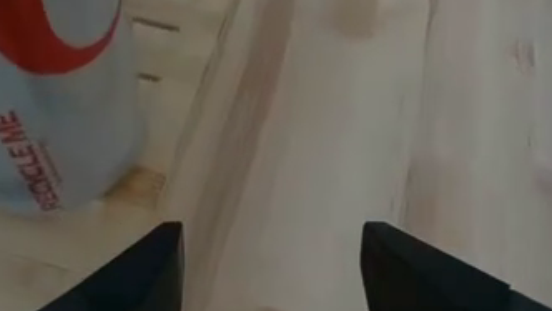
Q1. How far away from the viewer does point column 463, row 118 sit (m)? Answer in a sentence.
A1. Point column 463, row 118 lies at roughly 0.434 m from the camera.

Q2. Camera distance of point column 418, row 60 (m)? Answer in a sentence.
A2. Seen from the camera, point column 418, row 60 lies at a depth of 0.459 m.

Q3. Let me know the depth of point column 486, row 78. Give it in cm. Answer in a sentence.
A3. Measured from the camera, point column 486, row 78 is 45.9 cm away.

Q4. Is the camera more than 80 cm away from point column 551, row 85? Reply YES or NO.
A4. NO.

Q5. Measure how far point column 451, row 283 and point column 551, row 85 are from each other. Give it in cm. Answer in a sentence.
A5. The 3D distance between point column 451, row 283 and point column 551, row 85 comes to 44.2 cm.

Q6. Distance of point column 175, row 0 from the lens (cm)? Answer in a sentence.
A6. The range from the camera to point column 175, row 0 is 22.7 cm.

